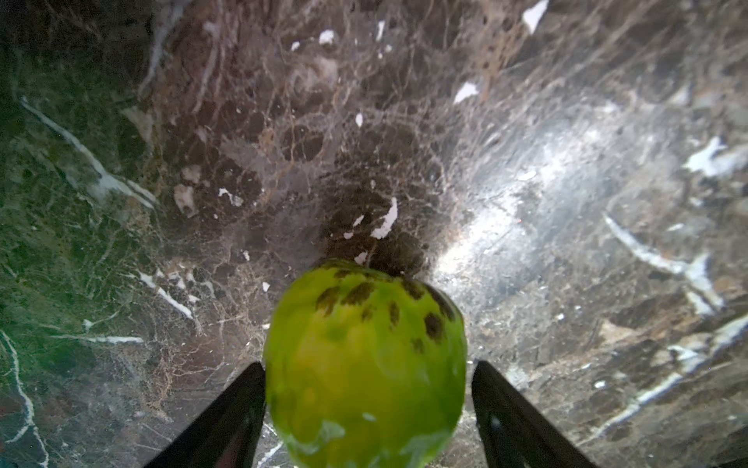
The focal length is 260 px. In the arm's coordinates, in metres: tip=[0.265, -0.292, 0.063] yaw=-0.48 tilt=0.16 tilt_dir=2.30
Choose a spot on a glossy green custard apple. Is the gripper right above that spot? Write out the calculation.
Glossy green custard apple: at (367, 345)
Where the gripper would land: (381, 290)
Error right in the image ≈ 0.002 m
Error up in the image ≈ 0.028 m (measured parallel to the ground, though from here the point appears below the landing spot)
Image right, in the arm's axes = (cos(yaw), sin(yaw)) = (cos(-0.48), sin(-0.48)) = (0.887, -0.462)
Image up, in the arm's axes = (-sin(yaw), cos(yaw)) = (0.462, 0.887)
Move = error right * image right + error up * image up = 0.002 * (0.887, -0.462) + 0.028 * (0.462, 0.887) = (0.015, 0.024) m
New position = tip + move = (0.265, -0.292) + (0.015, 0.024) = (0.280, -0.268) m
Distance to move = sqrt(0.015^2 + 0.024^2) = 0.028 m
Lined up (within 0.02 m)? 0.028 >= 0.02, so no
